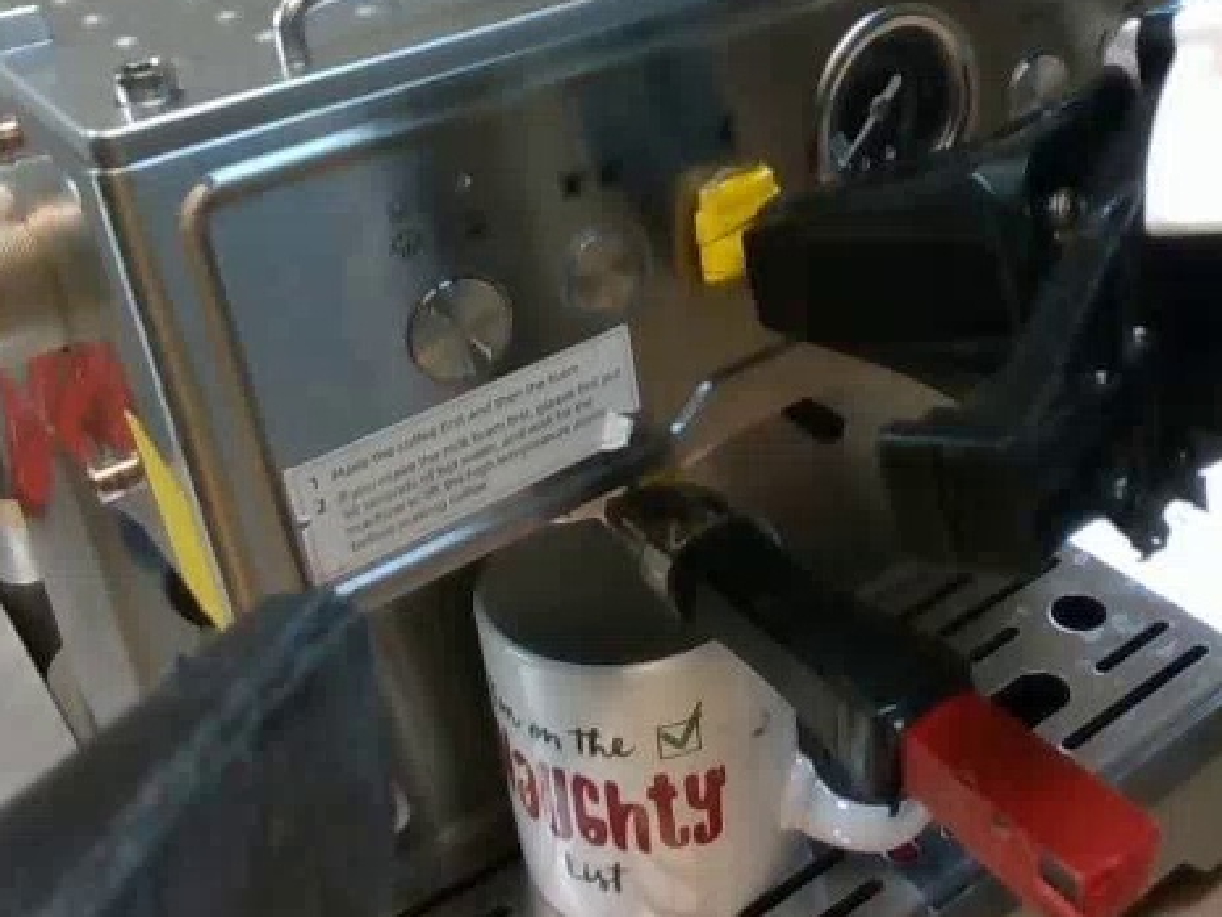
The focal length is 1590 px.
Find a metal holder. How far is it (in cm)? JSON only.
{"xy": [671, 524], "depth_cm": 35.8}
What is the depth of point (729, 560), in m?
0.346
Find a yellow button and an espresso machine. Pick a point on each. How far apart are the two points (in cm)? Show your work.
Yellow button: at (729, 216), depth ≈ 30.5 cm
Espresso machine: at (324, 9), depth ≈ 26.1 cm
Difference across the image ≈ 7.1 cm
Depth difference = 30.5 − 26.1 = 4.4 cm
Total distance = √(difference across the image² + depth difference²) = √(7.1² + 4.4²) = 8.4 cm
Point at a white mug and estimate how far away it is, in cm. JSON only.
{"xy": [613, 776], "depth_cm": 40.2}
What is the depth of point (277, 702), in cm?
9.9
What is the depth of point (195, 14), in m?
0.279
